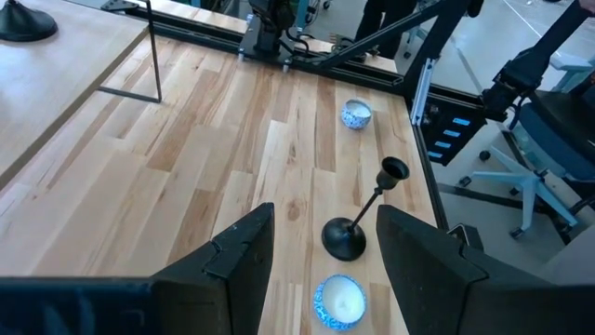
To reach the small patterned cup at [339, 296], the hand has to go right.
Laterally, the corner candlestick holder at [344, 236] lies away from the gripper tips by 5 centimeters to the right.
Ignoring sideways offset, the corner candlestick holder at [344, 236] is ahead of the fingertips along the tool axis by 28 centimeters.
The along-axis distance from the fingertips to the small patterned cup at [339, 296] works out to 20 centimeters.
In the wrist camera image, the vertical offset of the corner candlestick holder at [344, 236] from the gripper's pointing line is 18 centimeters down.
In the gripper frame, the vertical correction needed to align with the small patterned cup at [339, 296] is 22 centimeters down.
